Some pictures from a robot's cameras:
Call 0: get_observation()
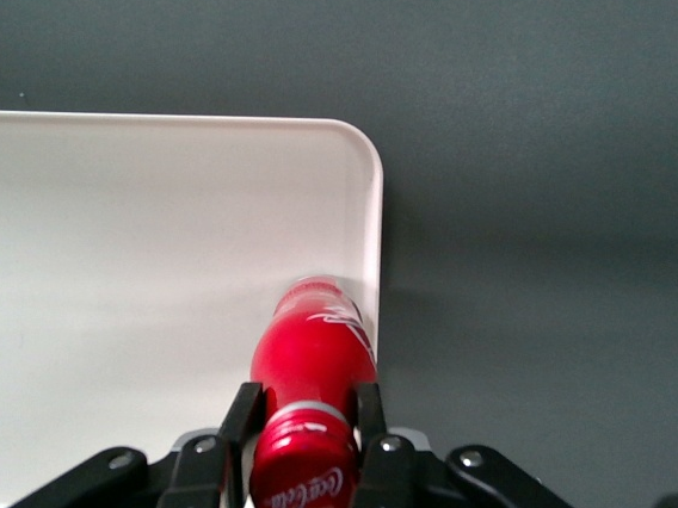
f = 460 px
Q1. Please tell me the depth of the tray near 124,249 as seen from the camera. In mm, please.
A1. Its depth is about 277 millimeters.

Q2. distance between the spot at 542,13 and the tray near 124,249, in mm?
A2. Around 295 millimeters.

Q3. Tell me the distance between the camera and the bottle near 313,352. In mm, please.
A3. It's 144 millimeters away.

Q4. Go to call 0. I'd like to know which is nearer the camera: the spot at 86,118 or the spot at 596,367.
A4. I'd say the spot at 86,118.

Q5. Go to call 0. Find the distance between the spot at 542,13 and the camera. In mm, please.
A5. The camera is 282 millimeters from the spot at 542,13.

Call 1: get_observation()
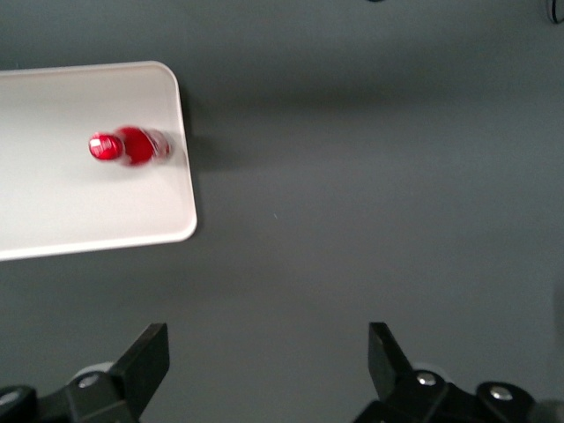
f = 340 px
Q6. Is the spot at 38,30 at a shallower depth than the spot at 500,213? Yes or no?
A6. Yes

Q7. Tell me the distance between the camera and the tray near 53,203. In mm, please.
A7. I'd estimate 489 millimeters.

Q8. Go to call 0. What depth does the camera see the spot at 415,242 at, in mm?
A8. 291 millimeters, roughly.

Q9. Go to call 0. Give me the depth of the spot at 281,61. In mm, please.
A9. 273 millimeters or so.

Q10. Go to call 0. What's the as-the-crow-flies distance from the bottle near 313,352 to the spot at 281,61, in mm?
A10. It comes to 197 millimeters.

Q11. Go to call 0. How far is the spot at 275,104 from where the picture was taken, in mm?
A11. The depth is 275 millimeters.

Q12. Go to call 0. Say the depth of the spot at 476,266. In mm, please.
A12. 296 millimeters.

